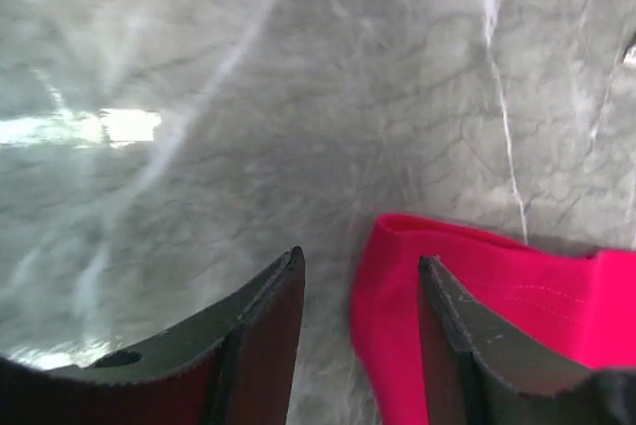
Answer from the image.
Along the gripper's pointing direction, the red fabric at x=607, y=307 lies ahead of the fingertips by 1 cm.
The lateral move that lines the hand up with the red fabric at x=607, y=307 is 9 cm to the right.
